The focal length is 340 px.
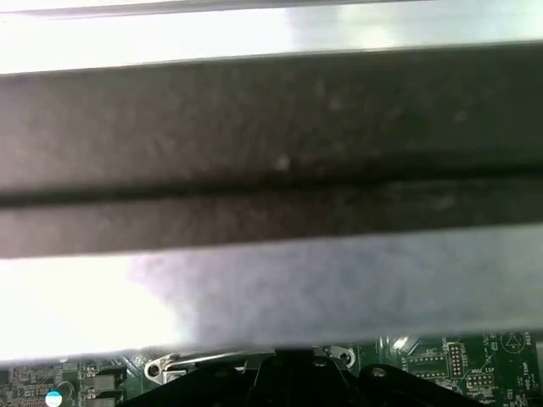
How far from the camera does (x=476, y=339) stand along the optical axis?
16.6 cm

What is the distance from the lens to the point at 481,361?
6.52 inches

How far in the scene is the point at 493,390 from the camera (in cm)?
16.4

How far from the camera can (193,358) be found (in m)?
0.16

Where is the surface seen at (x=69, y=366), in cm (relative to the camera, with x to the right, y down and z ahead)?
(-10.0, 7.9, 16.4)

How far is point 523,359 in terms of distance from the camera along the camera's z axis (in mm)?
166

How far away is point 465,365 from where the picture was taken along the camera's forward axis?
165 mm

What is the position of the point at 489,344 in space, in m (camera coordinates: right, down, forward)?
(0.109, 0.069, 0.166)

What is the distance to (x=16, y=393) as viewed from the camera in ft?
0.53

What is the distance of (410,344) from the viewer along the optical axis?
166 millimetres

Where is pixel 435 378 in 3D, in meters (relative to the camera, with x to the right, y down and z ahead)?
(0.081, 0.085, 0.165)

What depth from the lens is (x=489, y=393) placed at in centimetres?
16.4
